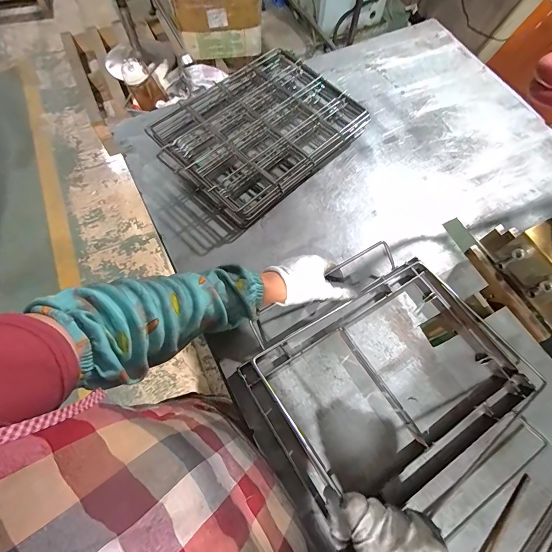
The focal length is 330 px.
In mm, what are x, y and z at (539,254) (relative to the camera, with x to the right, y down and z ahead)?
(339, -27, 423)

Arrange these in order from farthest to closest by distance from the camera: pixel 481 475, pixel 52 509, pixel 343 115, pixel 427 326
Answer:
pixel 343 115 → pixel 427 326 → pixel 481 475 → pixel 52 509

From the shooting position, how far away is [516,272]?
1.478 ft

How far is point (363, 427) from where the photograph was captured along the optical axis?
435 mm

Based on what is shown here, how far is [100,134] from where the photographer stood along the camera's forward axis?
5.904 ft

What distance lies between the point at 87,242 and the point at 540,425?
5.473 ft

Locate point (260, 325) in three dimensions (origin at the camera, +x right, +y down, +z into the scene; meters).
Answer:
(-0.024, 0.073, 0.487)

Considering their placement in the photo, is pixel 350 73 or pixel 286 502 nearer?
pixel 286 502

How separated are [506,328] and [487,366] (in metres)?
0.075

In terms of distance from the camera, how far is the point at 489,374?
46.2 centimetres

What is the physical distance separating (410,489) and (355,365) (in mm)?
157

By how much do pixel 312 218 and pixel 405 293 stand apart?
0.192 m

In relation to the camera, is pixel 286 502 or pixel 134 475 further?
pixel 286 502

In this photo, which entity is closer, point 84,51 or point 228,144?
point 228,144

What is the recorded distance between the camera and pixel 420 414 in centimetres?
44.3

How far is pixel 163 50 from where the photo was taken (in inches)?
75.58

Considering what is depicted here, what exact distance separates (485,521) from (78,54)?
109.32 inches

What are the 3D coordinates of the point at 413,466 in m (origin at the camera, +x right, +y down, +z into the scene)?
(0.172, 0.240, 0.413)

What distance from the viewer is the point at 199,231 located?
542 mm

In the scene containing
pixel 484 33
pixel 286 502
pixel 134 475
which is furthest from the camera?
pixel 484 33

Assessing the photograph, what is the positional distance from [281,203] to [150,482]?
17.81 inches

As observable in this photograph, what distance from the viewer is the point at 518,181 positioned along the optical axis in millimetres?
612

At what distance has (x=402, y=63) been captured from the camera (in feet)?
2.388
